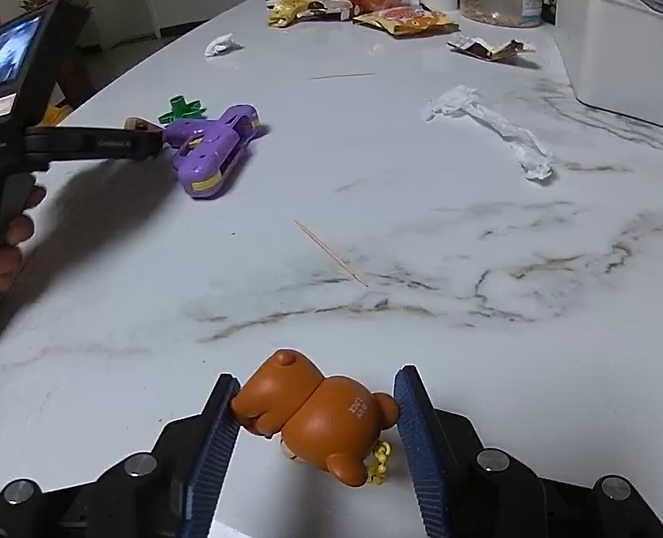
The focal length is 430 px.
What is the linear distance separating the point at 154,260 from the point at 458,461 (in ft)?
0.664

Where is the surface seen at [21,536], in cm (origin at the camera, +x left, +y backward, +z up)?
(5.2, -4.7, -4.5)

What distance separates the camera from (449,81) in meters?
0.344

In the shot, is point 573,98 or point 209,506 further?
point 573,98

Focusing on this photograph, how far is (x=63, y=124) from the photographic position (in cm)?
41.7

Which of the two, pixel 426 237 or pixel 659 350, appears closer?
pixel 659 350

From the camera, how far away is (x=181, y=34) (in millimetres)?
3301

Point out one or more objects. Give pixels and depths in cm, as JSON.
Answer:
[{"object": "orange bear toy", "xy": [314, 419], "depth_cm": 9.9}]

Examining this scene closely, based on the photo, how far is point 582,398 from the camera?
0.481 feet

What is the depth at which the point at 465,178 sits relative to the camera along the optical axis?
0.810ft

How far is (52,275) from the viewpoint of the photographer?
0.765 feet

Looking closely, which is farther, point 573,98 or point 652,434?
point 573,98

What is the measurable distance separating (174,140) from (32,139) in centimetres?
13.3

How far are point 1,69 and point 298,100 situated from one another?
0.239m

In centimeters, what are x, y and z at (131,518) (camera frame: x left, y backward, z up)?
(3.3, -5.7, -4.2)

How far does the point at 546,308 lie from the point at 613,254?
6.1cm

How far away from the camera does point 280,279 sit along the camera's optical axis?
20.9cm

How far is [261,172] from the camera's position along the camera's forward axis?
0.899 ft
